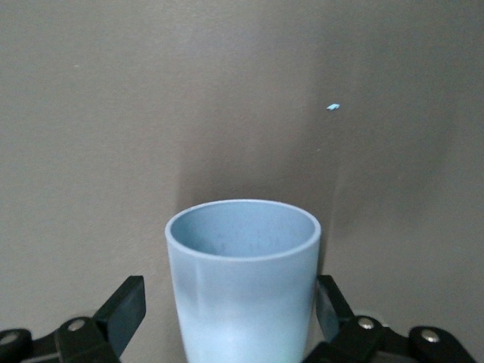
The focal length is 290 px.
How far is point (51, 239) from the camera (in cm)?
19.4
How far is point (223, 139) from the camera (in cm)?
18.7
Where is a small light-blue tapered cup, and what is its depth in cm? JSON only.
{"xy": [265, 270], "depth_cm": 12.1}
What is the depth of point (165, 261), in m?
0.194
